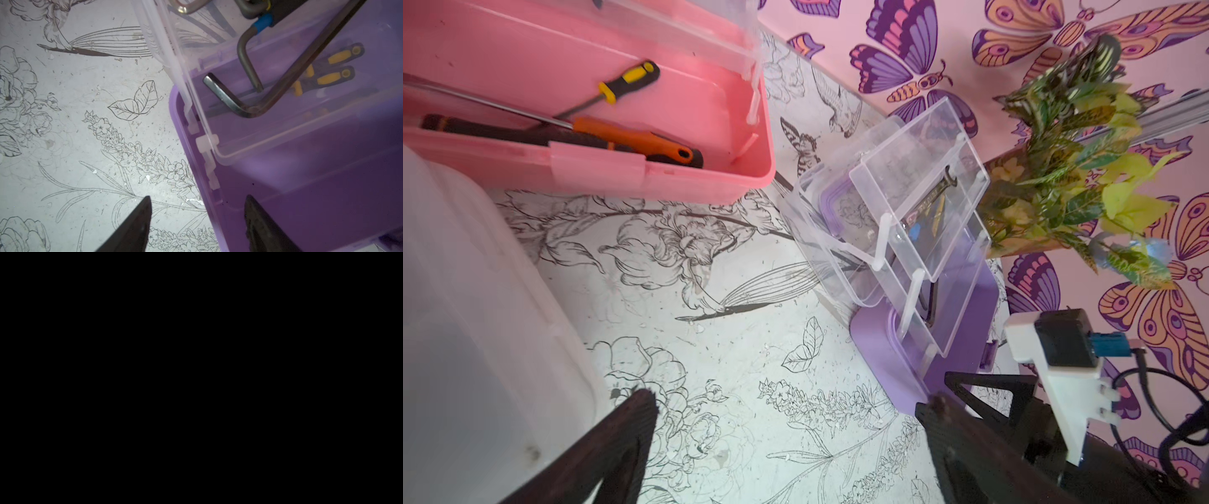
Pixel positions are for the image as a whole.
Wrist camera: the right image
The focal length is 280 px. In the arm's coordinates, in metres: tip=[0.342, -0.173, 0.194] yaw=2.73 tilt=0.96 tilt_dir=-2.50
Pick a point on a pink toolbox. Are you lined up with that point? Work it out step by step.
Pink toolbox: at (586, 174)
Where the gripper would land, going straight down: (669, 371)
Error right in the picture ≈ -0.078 m
Error up in the picture ≈ 0.112 m
Picture right, in the arm's axes = (cos(yaw), sin(yaw)) = (cos(2.73), sin(2.73)) = (-0.916, 0.400)
Picture up, in the arm's axes = (-sin(yaw), cos(yaw)) = (-0.400, -0.916)
Move = error right * picture right + error up * picture up = -0.078 * (-0.916, 0.400) + 0.112 * (-0.400, -0.916) = (0.027, -0.134) m
Target = tip + move = (0.342, -0.173) + (0.027, -0.134) = (0.369, -0.307) m
Length of the move = sqrt(0.027^2 + (-0.134)^2) = 0.137 m
Lined up (within 0.02 m)? 0.137 >= 0.02, so no
